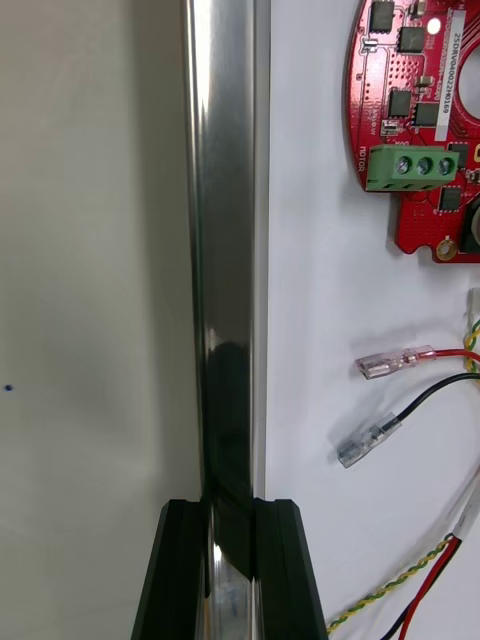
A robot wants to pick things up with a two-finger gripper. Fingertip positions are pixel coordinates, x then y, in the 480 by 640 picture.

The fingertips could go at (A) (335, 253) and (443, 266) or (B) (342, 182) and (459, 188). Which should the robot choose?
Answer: B

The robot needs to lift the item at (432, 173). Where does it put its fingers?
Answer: [[344, 160], [459, 182]]

